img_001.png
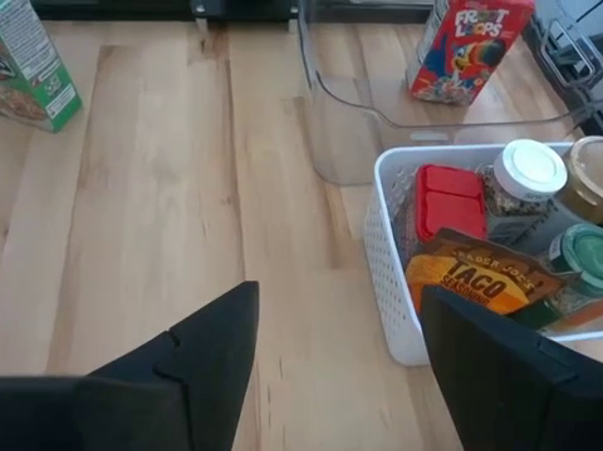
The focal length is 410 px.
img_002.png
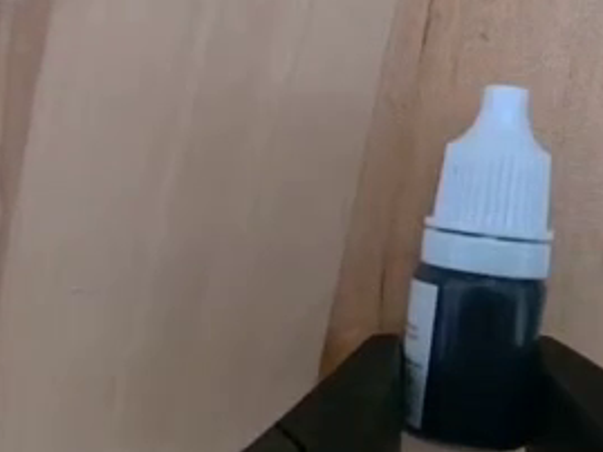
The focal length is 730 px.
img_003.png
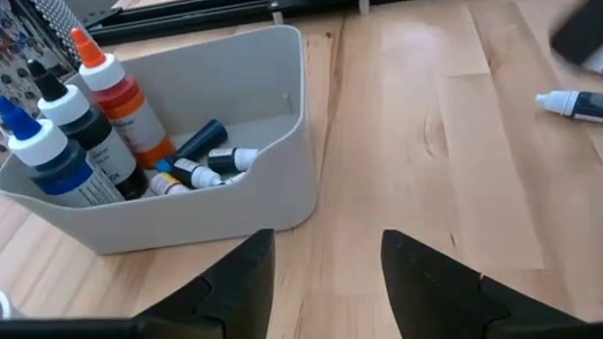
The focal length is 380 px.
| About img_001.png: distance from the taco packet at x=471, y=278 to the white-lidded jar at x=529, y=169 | 3 inches |
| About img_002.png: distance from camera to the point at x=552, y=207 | 4 inches |
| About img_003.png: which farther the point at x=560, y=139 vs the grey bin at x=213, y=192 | The point at x=560, y=139 |
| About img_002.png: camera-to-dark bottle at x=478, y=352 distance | 3 inches |
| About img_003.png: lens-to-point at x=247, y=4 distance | 20 inches |
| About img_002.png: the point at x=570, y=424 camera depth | 3 inches |
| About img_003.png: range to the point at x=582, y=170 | 10 inches |
